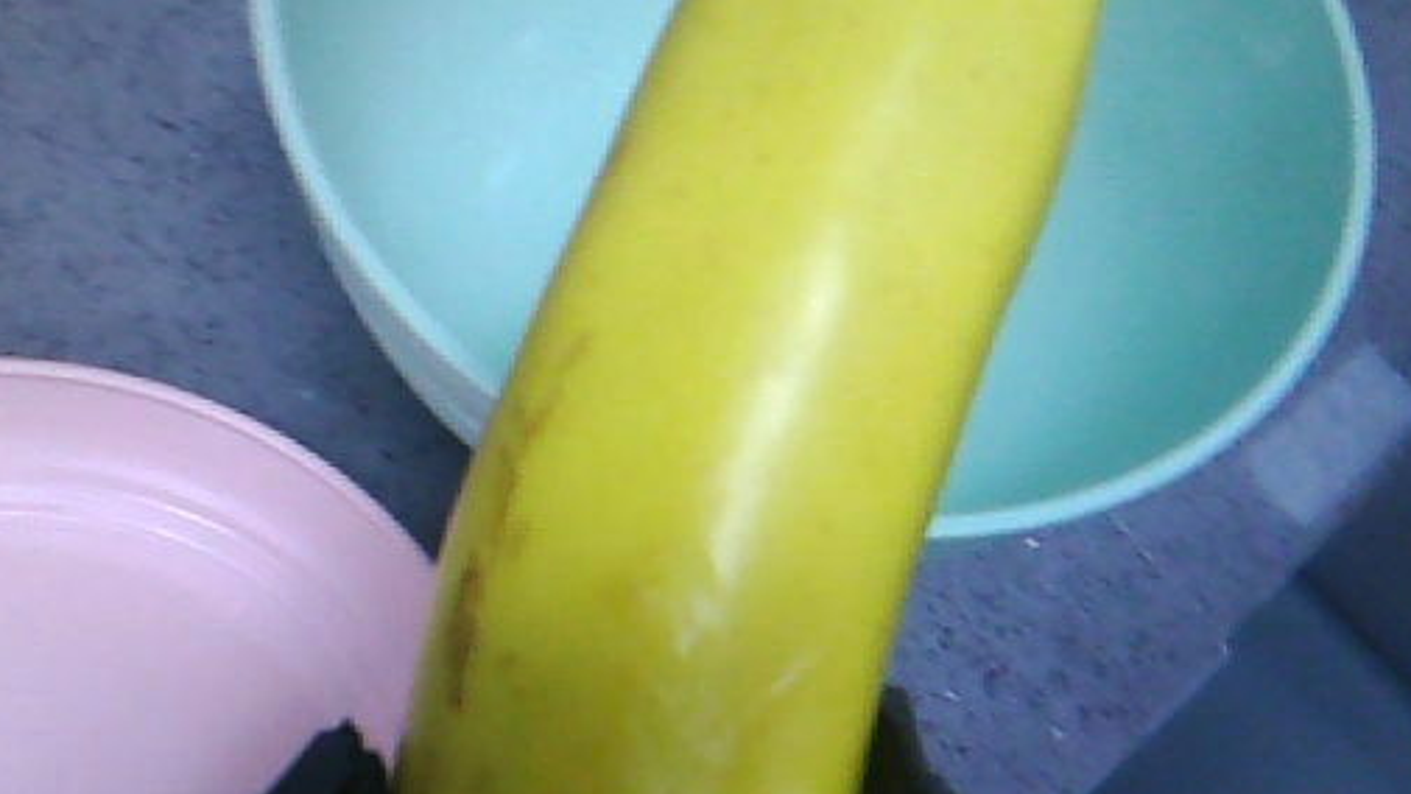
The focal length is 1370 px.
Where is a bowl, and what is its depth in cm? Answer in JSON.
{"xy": [448, 71], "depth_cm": 29.2}
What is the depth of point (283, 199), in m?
0.31
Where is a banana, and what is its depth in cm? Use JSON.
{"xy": [683, 543], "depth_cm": 9.8}
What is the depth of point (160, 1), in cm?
31.9
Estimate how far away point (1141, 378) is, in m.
0.25
